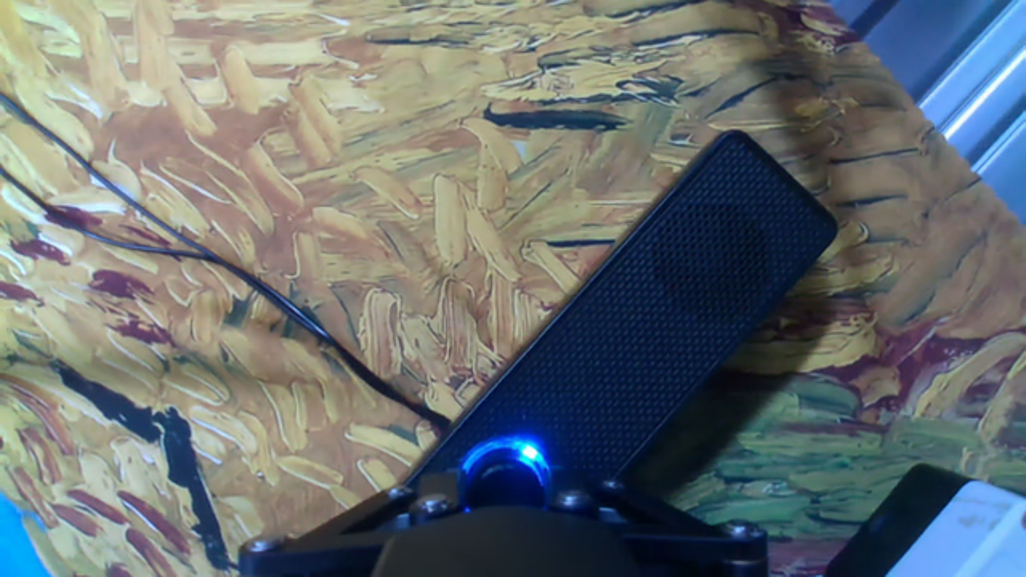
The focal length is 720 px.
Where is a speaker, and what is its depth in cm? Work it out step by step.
Position in the image: (696, 278)
Opposite edges: (571, 300), (684, 402)
Size in pixels = sqrt((684 - 571)**2 + (402 - 300)**2) = 152 px
Real size ~ 5.6 cm
Distance = focal length * real size / size in pixels = 720 * 5.6 / 152 = 26.5 cm
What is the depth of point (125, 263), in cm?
31.4
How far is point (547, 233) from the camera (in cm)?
32.1
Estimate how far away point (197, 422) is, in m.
0.313
